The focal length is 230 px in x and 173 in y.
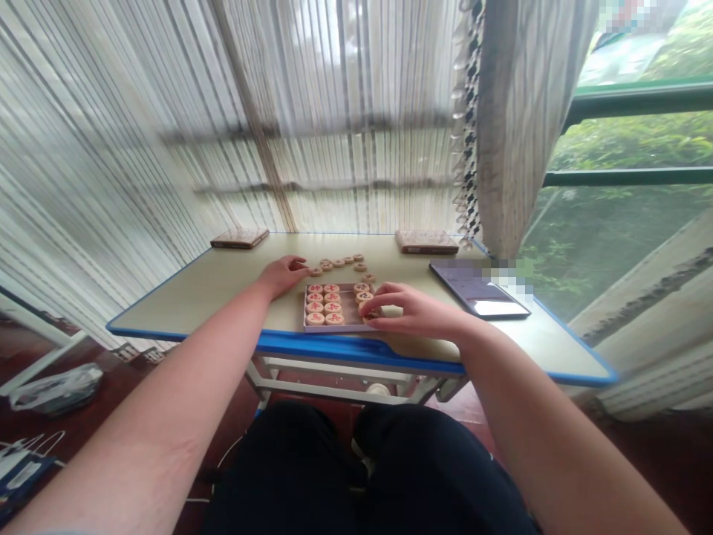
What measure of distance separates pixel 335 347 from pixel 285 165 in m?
0.508

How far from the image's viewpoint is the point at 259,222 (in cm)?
62.8

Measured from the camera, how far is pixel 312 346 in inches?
12.17

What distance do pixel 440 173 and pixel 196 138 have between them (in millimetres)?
526

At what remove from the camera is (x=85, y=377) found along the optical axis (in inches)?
32.36

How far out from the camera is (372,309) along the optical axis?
330mm

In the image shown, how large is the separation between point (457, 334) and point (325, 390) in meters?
0.684

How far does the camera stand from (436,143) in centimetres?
48.3

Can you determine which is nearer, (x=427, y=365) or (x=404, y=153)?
(x=427, y=365)

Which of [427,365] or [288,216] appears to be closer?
[427,365]

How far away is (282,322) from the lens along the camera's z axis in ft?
1.086

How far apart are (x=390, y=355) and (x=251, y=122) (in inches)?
23.38

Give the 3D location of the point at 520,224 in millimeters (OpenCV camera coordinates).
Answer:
(272, -98, 462)

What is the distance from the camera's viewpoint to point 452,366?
0.312m

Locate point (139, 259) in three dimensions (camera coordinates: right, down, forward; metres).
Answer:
(-0.651, -0.031, 0.578)

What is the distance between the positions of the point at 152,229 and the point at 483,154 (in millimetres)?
738

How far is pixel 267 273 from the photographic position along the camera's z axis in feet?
1.198

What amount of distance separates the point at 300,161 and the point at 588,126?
12.544ft

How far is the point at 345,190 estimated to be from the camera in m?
0.542

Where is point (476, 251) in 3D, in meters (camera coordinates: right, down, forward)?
(0.254, -0.049, 0.575)

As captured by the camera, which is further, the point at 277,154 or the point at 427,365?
the point at 277,154
